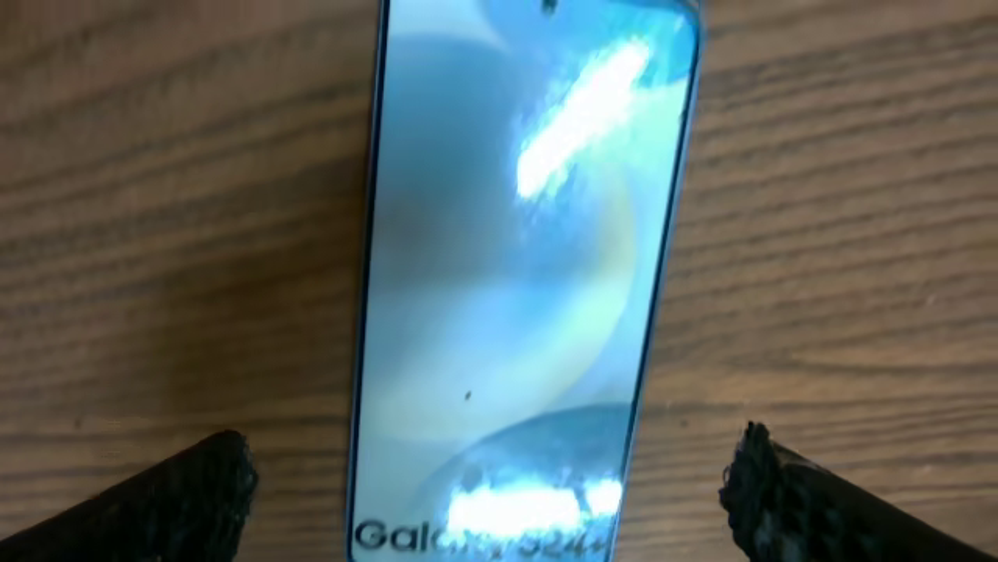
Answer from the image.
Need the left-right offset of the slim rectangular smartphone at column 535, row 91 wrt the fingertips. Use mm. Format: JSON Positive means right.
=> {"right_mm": 9}
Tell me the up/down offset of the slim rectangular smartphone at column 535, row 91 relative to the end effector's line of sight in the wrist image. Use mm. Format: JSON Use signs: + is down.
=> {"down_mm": -60}
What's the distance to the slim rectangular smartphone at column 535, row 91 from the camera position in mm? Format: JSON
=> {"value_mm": 121}
